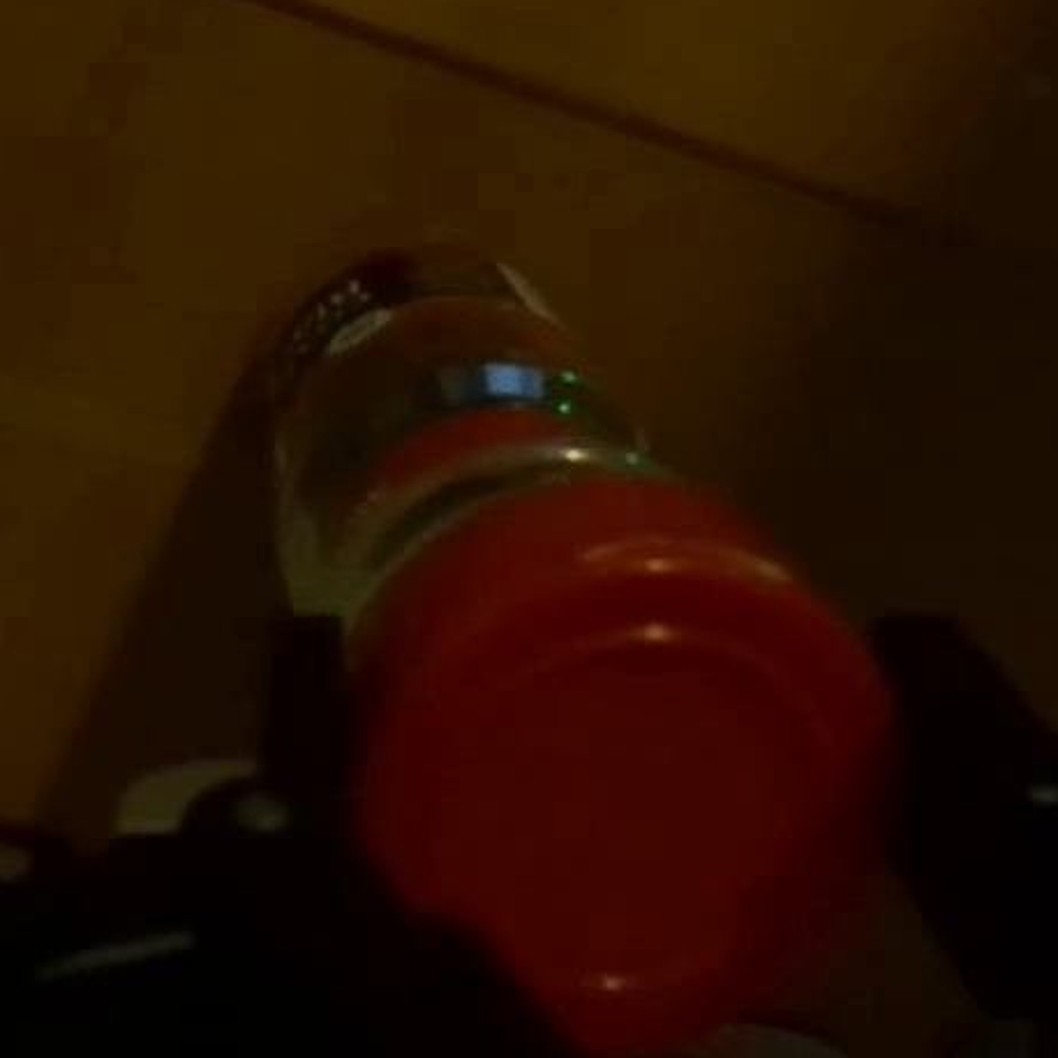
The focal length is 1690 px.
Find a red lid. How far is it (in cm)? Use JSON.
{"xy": [627, 703], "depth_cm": 14.9}
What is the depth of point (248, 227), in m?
0.277
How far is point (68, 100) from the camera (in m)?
0.268
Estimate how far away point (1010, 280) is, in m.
0.291
